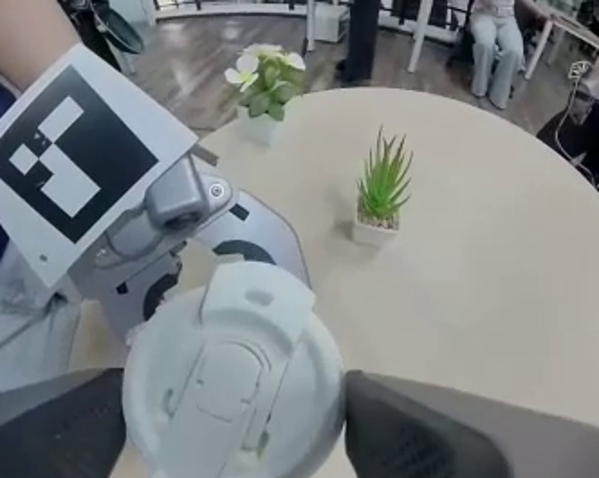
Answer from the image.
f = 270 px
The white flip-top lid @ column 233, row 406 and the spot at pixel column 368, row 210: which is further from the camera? the spot at pixel column 368, row 210
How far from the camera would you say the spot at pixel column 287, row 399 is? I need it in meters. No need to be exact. around 0.08 m
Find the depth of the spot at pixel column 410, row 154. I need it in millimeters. around 433 mm
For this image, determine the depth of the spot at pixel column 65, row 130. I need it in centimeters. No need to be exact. around 7 cm
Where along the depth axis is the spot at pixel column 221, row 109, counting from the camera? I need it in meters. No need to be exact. around 1.62 m
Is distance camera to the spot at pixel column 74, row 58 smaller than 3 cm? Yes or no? no
